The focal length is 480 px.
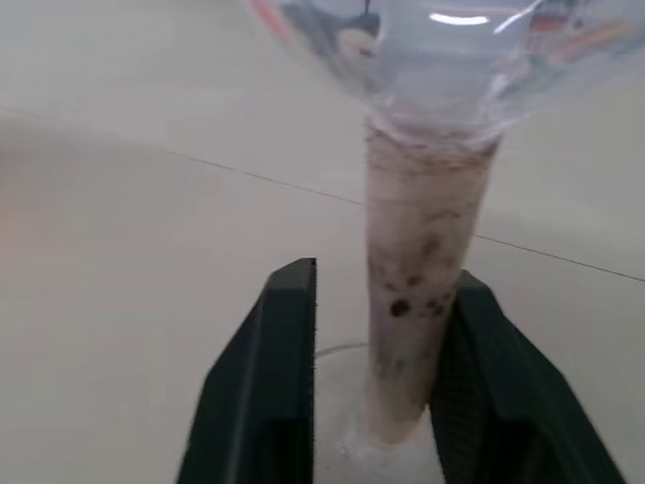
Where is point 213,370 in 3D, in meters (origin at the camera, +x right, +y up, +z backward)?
(-0.015, -0.018, -0.066)

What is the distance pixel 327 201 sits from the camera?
18.4cm

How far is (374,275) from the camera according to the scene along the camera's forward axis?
6.8cm

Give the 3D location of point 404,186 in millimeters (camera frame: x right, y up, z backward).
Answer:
(10, 7, -61)

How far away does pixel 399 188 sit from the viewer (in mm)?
61

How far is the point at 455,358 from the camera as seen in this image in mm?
72

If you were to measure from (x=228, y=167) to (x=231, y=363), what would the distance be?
0.152 meters

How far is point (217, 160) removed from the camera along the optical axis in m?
0.212

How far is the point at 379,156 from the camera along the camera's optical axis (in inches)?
2.42

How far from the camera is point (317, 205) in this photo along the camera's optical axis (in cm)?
18.3

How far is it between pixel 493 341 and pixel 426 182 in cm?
2.6

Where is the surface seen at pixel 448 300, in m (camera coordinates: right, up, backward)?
(0.018, -0.009, -0.070)

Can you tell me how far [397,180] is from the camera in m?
0.061

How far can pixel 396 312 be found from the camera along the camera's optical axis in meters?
0.069
